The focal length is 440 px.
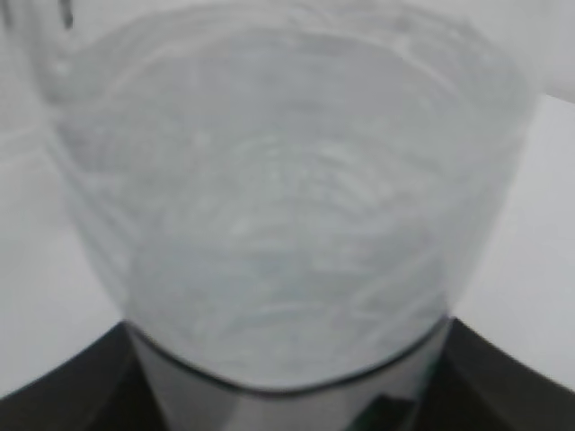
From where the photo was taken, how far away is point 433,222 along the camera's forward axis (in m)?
0.246

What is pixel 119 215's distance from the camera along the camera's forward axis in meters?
0.258

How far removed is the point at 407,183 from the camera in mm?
274

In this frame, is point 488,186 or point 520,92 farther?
point 520,92

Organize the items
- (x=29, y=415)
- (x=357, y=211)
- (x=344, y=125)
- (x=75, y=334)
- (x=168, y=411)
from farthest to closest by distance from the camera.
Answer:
1. (x=344, y=125)
2. (x=357, y=211)
3. (x=75, y=334)
4. (x=168, y=411)
5. (x=29, y=415)

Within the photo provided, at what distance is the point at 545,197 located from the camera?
255 mm

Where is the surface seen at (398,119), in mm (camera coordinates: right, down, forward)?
(81, -59, 329)

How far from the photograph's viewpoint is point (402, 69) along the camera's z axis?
386 millimetres

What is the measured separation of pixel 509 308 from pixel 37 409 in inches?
7.55

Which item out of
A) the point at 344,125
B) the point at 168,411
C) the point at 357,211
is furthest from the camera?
the point at 344,125

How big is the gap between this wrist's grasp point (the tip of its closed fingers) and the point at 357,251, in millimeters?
116

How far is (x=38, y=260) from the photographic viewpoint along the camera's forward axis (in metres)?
0.234

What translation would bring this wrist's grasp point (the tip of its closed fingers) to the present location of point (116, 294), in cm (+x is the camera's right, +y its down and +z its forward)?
(-8.2, 2.1, 9.2)

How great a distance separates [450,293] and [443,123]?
156mm

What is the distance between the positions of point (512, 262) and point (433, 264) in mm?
38

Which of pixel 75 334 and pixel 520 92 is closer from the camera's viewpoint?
pixel 75 334

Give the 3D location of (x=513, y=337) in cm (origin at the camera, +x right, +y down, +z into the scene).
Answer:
(9.4, 5.8, 18.7)

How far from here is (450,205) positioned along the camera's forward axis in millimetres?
256

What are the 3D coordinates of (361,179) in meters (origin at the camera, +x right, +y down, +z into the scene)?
(0.046, -0.013, 0.279)

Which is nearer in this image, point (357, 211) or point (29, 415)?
point (29, 415)

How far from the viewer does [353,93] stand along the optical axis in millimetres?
358

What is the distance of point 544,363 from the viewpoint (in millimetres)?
178

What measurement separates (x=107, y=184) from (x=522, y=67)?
1.084 ft

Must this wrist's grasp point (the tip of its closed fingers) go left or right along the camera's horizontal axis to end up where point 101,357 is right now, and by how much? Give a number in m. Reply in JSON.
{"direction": "left", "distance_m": 0.032}

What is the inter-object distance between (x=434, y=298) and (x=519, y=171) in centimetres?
12.1

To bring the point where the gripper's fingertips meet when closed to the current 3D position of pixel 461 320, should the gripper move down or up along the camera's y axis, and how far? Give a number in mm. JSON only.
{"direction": "down", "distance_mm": 28}

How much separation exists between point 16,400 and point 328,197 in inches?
8.40
